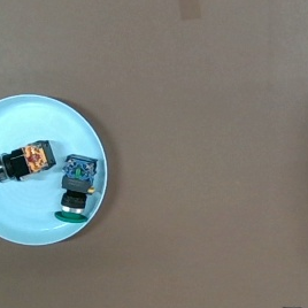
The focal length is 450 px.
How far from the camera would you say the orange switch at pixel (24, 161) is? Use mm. 534
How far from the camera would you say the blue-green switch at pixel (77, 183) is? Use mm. 531
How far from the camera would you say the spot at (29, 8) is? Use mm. 540
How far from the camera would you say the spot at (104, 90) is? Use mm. 545
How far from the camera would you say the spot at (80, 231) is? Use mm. 570
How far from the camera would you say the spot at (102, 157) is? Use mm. 550
